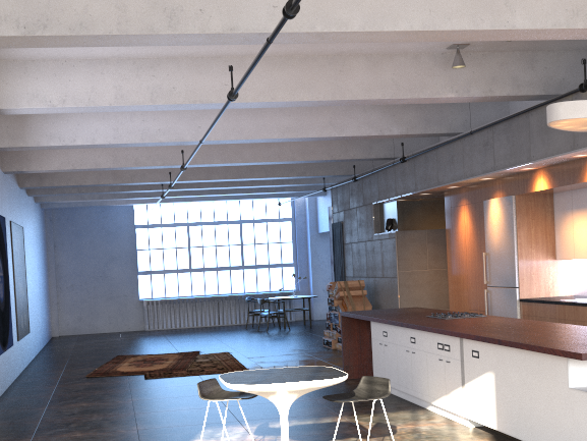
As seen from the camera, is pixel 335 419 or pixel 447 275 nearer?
pixel 335 419

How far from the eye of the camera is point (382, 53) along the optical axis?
10282mm

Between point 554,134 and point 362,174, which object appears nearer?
point 554,134

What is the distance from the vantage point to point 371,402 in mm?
10525

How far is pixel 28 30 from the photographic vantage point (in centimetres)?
668

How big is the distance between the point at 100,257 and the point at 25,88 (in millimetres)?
16076

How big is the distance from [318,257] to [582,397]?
19542 mm

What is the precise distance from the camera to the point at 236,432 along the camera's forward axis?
905 cm

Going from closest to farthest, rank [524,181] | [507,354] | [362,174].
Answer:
[507,354] < [524,181] < [362,174]

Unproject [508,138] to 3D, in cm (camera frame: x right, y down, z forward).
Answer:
(264, -100, 1136)

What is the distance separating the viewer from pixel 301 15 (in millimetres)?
7107

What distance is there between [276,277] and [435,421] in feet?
56.5

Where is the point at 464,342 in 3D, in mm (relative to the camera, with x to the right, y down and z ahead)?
(1643, 1177, 8674)

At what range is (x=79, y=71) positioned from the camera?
9.61 meters

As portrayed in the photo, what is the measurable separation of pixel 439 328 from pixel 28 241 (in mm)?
12368

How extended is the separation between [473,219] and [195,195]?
997 centimetres

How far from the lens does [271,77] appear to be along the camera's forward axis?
10.0 m

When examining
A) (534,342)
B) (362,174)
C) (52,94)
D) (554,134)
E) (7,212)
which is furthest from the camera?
(362,174)

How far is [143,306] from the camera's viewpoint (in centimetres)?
2510

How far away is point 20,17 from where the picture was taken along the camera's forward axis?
6676 mm

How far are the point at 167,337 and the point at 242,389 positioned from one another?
16851 millimetres

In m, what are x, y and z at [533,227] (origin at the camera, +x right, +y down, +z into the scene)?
(3.23, 0.11, 12.33)
